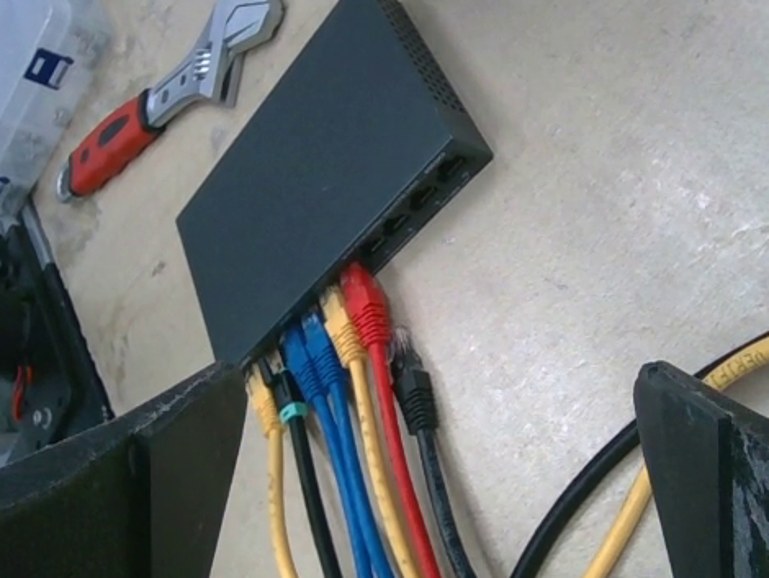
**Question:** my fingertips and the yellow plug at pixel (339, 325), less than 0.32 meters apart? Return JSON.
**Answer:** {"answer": true}

